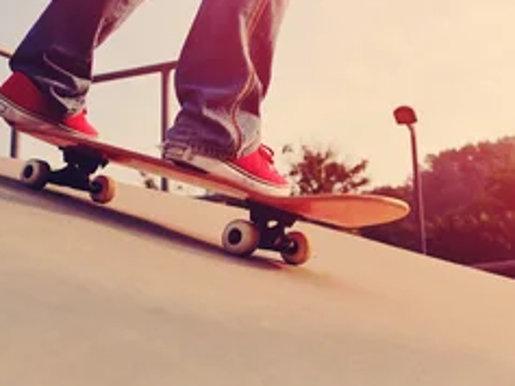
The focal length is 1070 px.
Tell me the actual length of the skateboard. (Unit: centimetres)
~72 cm
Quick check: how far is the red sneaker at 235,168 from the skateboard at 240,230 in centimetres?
~13 cm
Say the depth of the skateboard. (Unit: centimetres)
~196 cm
